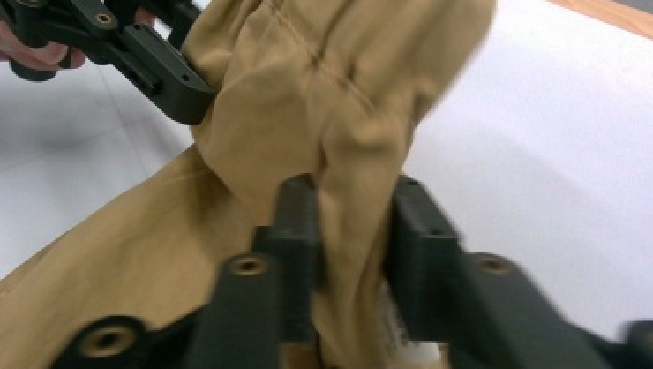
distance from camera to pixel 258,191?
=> Approximately 11.8 centimetres.
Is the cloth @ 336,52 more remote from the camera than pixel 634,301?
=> No
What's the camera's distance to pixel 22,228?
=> About 20.4 centimetres.
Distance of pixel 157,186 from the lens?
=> It's about 18.8 centimetres away.
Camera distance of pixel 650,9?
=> 129.2 centimetres, roughly.
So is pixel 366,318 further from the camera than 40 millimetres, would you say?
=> Yes
